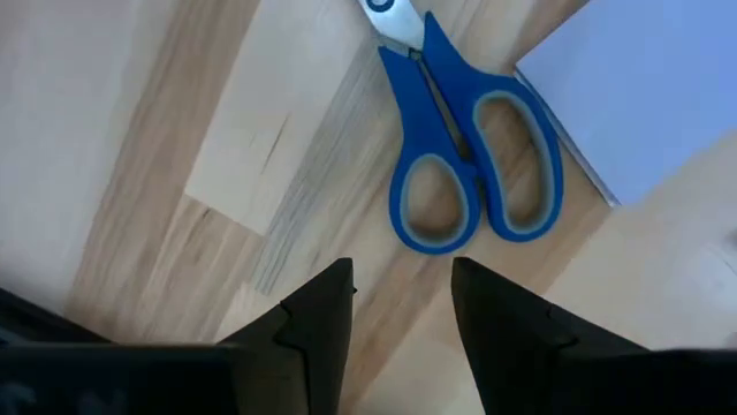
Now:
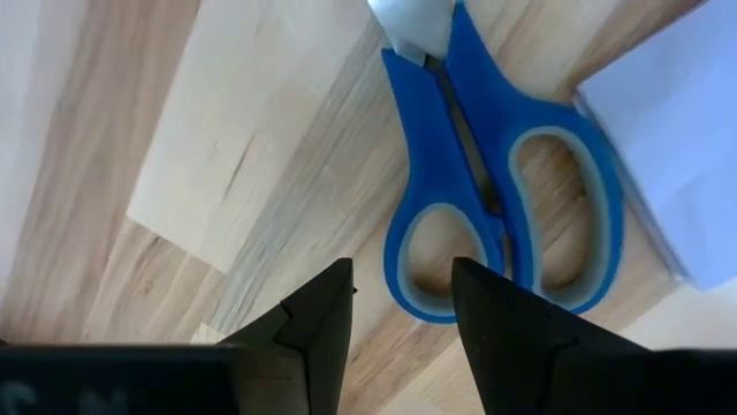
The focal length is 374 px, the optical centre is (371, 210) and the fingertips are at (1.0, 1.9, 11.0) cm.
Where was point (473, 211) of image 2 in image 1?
[453, 160]
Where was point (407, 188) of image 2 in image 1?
[402, 148]
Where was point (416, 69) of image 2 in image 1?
[403, 59]
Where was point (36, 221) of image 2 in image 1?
[107, 208]
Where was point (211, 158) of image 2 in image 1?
[250, 146]
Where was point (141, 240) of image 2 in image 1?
[194, 213]
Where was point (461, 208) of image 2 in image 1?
[444, 158]
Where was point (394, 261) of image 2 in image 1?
[397, 207]
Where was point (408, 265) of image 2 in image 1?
[408, 209]
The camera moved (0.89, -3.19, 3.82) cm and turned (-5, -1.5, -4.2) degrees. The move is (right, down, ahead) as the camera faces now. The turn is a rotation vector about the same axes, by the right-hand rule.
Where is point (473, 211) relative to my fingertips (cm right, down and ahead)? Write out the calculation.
In image 1: (453, 160)
Lens distortion: small
Corrected for the turn = (453, 160) rotated by (5, 1.5, 4.2) degrees = (469, 133)
Shift in y = 133 - 211 = -78 px
Pixels from centre = 133 - 210 = -77 px
Depth = (focal length * move down - pixels from centre * move ahead) / shift = (374 * (-3.19) - (-77) * 3.82) / (-78) = (-1193.06 - (-294.14)) / (-78) = -898.92 / (-78) = 11.5 cm
Right of the camera = (x - centre x) * depth / focal length = (473 - 371) * 11.5 / 374 = 3.1 cm
Down from the camera = (y - centre y) * depth / focal length = (211 - 210) * 11.5 / 374 = 0.0 cm
From the fingertips = (right, down, depth) - fingertips = (3.1, 0.0, 11.5) - (1.0, 1.9, 11.0) = (2.1, -1.9, 0.5) cm
Is that point where the fingertips would close? maybe
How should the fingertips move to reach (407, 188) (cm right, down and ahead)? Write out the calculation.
In image 1: (402, 148)
Lens distortion: small
Corrected for the turn = (402, 148) rotated by (5, 1.5, 4.2) degrees = (418, 117)
Shift in y = 117 - 188 = -71 px
Pixels from centre = 117 - 210 = -93 px
Depth = (focal length * move down - pixels from centre * move ahead) / shift = (374 * (-3.19) - (-93) * 3.82) / (-71) = (-1193.06 - (-355.26)) / (-71) = -837.8 / (-71) = 11.8 cm
Right of the camera = (x - centre x) * depth / focal length = (407 - 371) * 11.8 / 374 = 1.1 cm
Down from the camera = (y - centre y) * depth / focal length = (188 - 210) * 11.8 / 374 = -0.7 cm
From the fingertips = (right, down, depth) - fingertips = (1.1, -0.7, 11.8) - (1.0, 1.9, 11.0) = (0.1, -2.6, 0.8) cm
Is that point where the fingertips would close? no
